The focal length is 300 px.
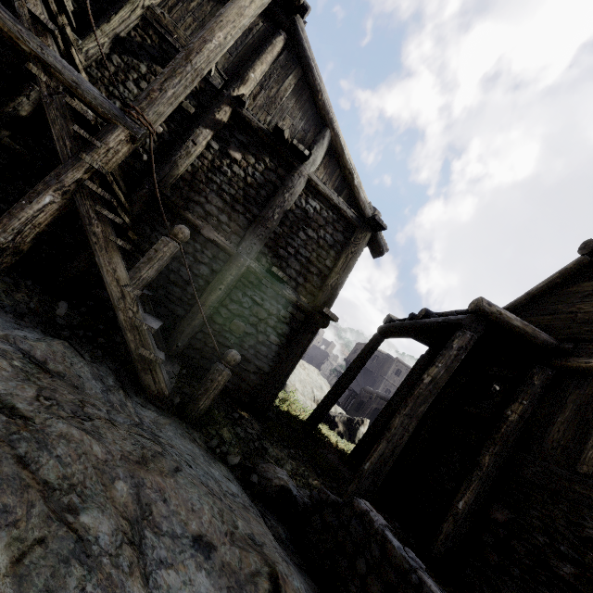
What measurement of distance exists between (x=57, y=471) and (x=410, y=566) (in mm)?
3110

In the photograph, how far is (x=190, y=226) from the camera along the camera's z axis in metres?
6.71

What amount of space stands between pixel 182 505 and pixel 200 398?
6.92 ft

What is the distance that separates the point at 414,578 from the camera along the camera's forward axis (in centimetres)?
259

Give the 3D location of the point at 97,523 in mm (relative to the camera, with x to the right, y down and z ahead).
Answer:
(-1479, 1693, 2207)

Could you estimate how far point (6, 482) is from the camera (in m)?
2.12

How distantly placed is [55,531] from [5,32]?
5763mm

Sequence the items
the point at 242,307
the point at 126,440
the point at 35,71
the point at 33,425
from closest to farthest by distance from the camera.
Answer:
the point at 33,425, the point at 126,440, the point at 35,71, the point at 242,307

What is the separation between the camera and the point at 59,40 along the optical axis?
4125 millimetres

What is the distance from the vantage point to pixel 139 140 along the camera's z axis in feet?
14.6

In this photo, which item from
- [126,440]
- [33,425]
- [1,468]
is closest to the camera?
[1,468]

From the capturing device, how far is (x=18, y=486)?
2143 mm

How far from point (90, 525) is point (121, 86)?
25.2 feet

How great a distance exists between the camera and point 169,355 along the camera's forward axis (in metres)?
6.39

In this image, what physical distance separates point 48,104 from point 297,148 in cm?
486

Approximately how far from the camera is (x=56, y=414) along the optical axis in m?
2.78

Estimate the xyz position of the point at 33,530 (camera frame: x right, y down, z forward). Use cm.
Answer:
(-179, 160, 202)

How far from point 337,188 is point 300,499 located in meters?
7.23

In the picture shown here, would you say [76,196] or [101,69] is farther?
[101,69]

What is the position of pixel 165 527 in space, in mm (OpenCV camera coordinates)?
(-1088, 1919, 2461)

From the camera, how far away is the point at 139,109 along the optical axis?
4355 mm

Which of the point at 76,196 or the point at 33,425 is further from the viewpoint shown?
the point at 76,196

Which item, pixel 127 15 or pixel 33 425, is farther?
pixel 127 15
